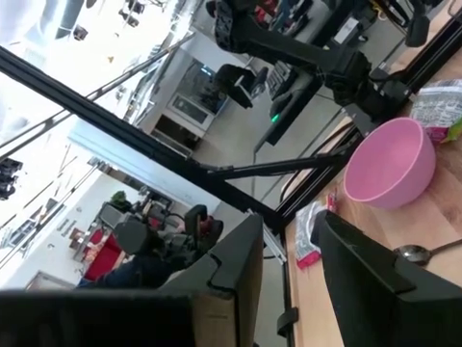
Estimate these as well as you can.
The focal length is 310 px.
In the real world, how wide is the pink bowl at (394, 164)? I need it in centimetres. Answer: Best guess: 14.3cm.
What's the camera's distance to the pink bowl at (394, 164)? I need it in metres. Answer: 0.520m.
